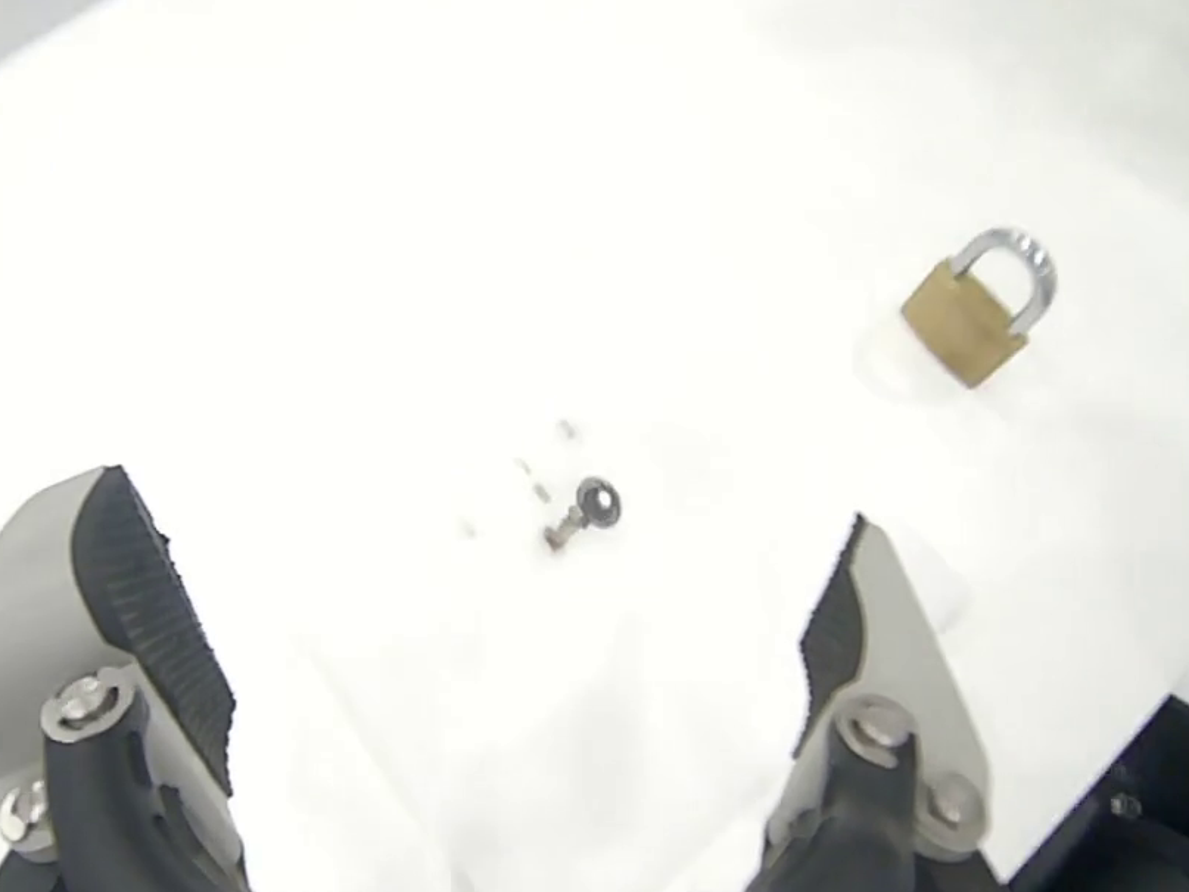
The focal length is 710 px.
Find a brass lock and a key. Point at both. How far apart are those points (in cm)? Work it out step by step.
Brass lock: at (968, 317), depth ≈ 26.7 cm
Key: at (594, 506), depth ≈ 27.2 cm
Difference across the image ≈ 16.2 cm
Depth difference = 27.2 - 26.7 = 0.5 cm
Total distance = √(difference across the image² + depth difference²) = √(16.2² + 0.5²) = 16.2 cm
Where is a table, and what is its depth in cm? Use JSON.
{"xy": [288, 158], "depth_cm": 34.1}
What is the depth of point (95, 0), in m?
1.262
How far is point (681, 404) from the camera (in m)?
0.286
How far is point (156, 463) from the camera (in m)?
0.292
